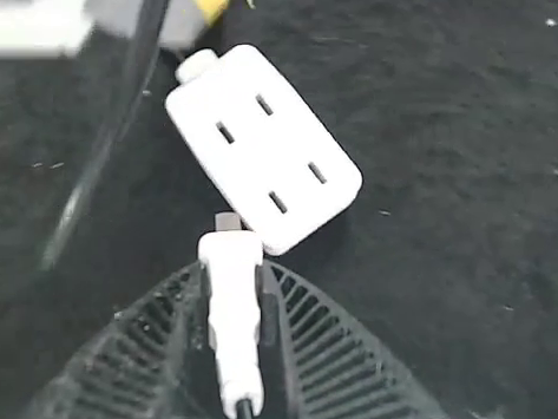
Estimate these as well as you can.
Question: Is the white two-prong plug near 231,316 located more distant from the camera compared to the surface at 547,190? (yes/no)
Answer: no

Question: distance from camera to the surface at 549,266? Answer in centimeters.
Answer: Depth: 15.0 cm.

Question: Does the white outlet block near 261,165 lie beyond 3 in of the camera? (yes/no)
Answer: yes

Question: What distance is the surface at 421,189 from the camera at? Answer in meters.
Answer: 0.151 m, roughly.

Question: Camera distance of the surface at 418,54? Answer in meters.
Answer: Looks like 0.154 m.

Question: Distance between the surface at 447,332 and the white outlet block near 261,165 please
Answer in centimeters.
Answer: Best guess: 6.9 cm.

